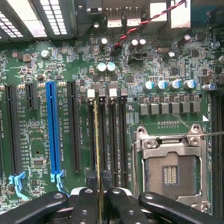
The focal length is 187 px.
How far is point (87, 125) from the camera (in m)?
0.189
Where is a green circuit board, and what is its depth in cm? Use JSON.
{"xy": [36, 137], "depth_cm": 19.0}
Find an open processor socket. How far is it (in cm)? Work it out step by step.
Pixel: (172, 173)
Endpoints: (135, 169), (205, 167)
Apparent size = √((205 − 135)² + (169 − 167)²) = 70 px
Actual size ≈ 7.3 cm
Depth = focal length × actual size / apparent size = 187 × 7.3 / 70 = 19.5 cm
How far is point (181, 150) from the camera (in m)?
0.184
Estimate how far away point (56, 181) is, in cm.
18.2
